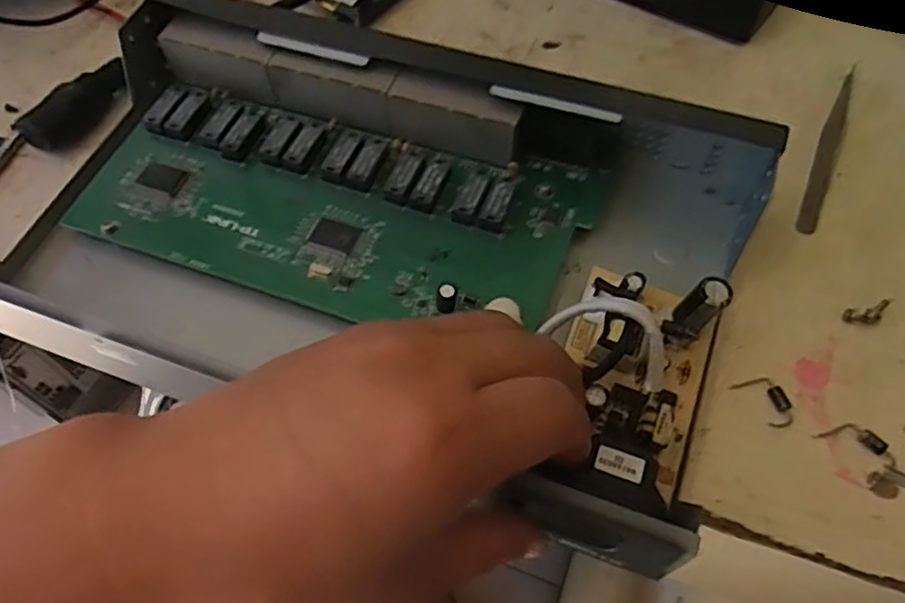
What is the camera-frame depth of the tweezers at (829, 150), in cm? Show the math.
Edge pixels: (852, 66), (805, 234)
Actual span parallel to the image plane ≈ 8.0 cm
Span in the image = √((852 - 805)² + (234 - 66)²) = 174 px
Focal length ≈ 650 px
Distance = focal length × actual span / span in the image = 650 × 8.0 / 174 = 29.9 cm
